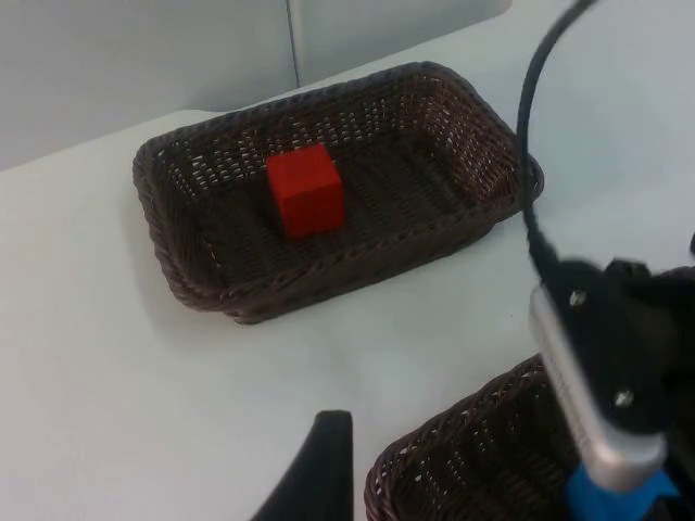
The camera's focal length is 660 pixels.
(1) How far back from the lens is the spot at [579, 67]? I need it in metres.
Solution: 0.701 m
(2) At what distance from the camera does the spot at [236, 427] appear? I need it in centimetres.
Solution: 46.4 cm
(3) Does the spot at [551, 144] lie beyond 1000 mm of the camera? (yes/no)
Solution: no
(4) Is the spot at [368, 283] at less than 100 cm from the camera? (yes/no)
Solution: yes
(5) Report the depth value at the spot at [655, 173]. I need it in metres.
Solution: 0.602 m
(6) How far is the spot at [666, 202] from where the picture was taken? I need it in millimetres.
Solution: 580 mm
